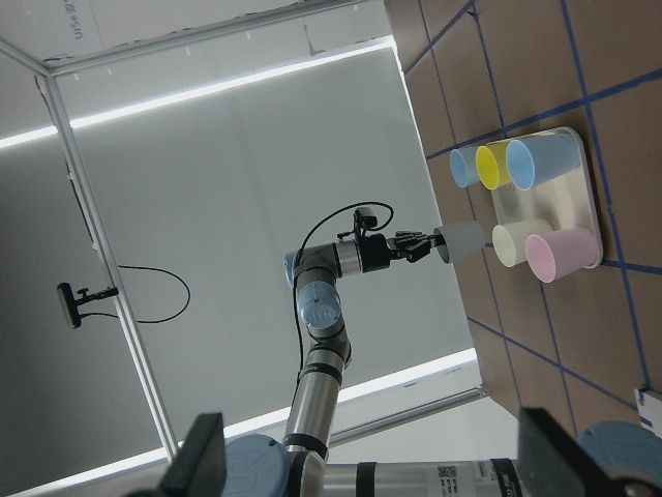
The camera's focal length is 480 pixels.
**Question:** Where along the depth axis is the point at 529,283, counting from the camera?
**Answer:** About 96.5 centimeters.

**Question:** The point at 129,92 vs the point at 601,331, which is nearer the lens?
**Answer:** The point at 601,331 sits closer.

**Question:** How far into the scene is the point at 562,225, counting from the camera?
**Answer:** Maybe 80.1 centimeters.

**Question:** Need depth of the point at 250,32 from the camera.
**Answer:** About 132.9 centimeters from the camera.

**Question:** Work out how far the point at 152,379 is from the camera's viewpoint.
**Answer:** I'd estimate 138.0 centimeters.

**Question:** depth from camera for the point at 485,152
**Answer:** It's roughly 81.4 centimeters from the lens.

